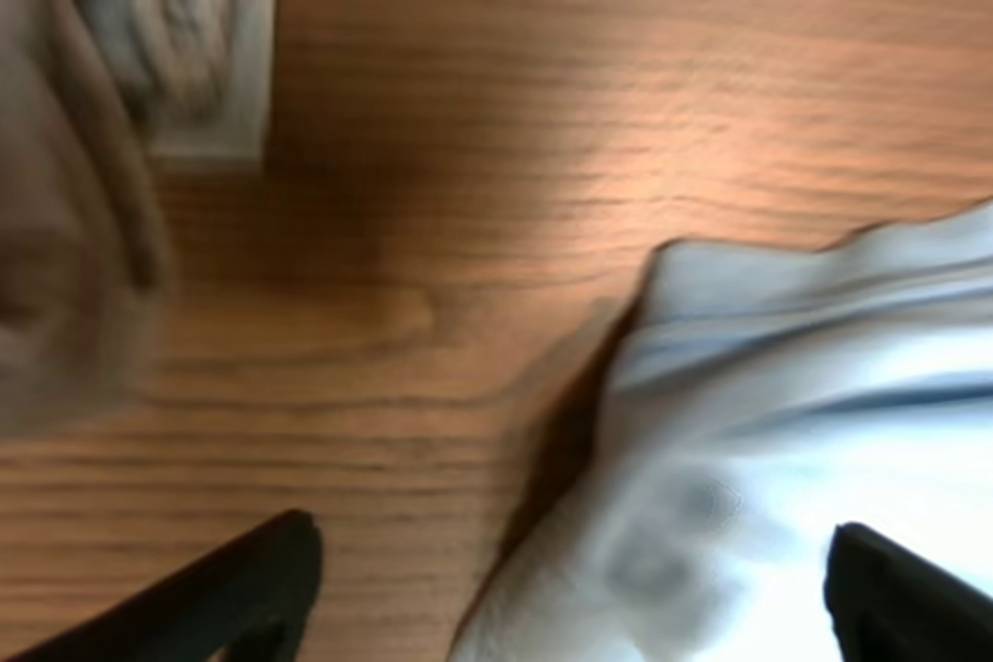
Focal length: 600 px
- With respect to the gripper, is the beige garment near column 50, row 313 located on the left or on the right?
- Left.
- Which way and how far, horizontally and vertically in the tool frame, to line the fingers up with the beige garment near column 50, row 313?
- Left: 10.8 cm, up: 2.2 cm.
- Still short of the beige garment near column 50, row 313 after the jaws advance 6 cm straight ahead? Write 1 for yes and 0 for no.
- 0
